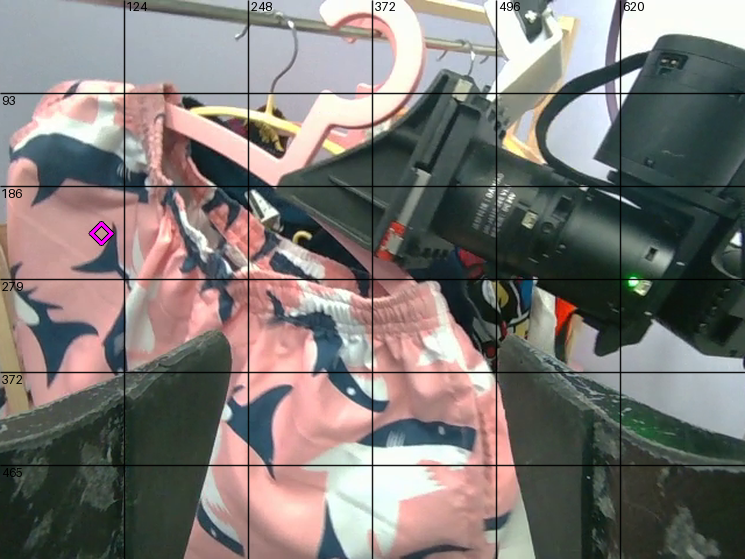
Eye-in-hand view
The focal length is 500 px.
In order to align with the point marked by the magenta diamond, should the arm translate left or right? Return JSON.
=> {"value": "left"}
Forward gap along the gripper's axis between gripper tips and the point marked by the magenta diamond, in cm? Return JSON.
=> {"value_cm": 16.2}
